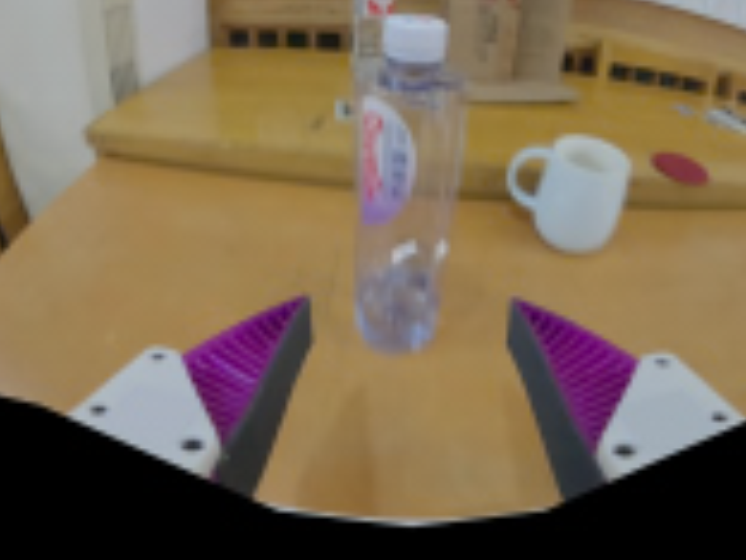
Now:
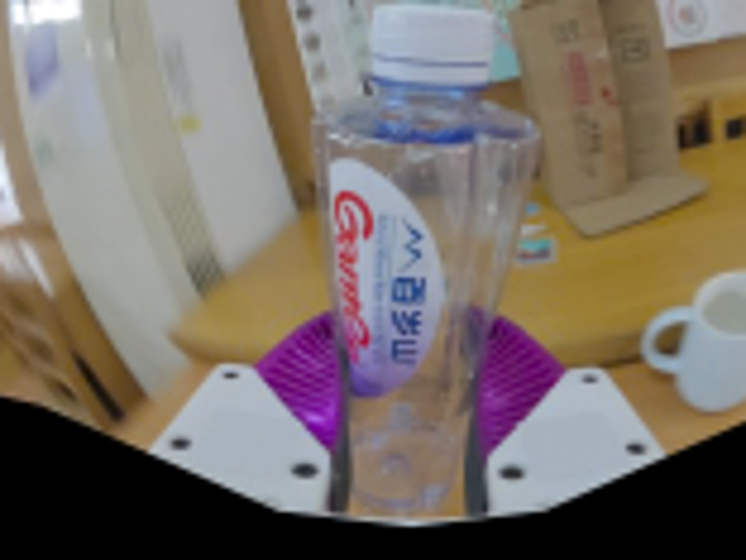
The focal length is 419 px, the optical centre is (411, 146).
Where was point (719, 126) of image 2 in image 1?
[605, 65]
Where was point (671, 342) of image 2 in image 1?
[532, 181]
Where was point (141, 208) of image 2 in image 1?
[83, 13]
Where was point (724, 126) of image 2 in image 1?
[609, 66]
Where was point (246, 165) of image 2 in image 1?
out of view
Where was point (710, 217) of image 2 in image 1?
[575, 118]
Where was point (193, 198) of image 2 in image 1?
[130, 11]
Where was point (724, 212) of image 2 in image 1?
[589, 119]
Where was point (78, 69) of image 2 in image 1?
out of view
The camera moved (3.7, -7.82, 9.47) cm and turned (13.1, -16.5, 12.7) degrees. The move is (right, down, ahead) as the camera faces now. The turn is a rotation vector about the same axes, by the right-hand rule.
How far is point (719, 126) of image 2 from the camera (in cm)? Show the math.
In image 1: (605, 65)
Lens distortion: too large to triangulate
Depth ≈ 65.1 cm
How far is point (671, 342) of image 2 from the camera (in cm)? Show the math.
In image 1: (532, 181)
Lens distortion: too large to triangulate
Depth ≈ 29.7 cm
